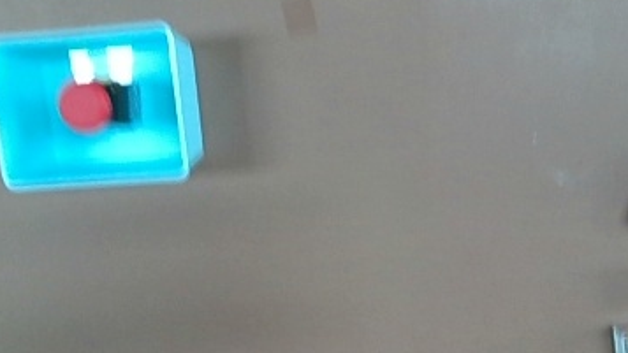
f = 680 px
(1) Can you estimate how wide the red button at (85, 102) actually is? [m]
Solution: about 0.04 metres
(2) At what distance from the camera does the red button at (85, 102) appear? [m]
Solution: about 0.48 metres
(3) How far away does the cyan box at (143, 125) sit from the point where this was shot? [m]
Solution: about 0.56 metres
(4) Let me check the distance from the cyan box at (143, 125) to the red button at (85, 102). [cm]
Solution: about 8 centimetres
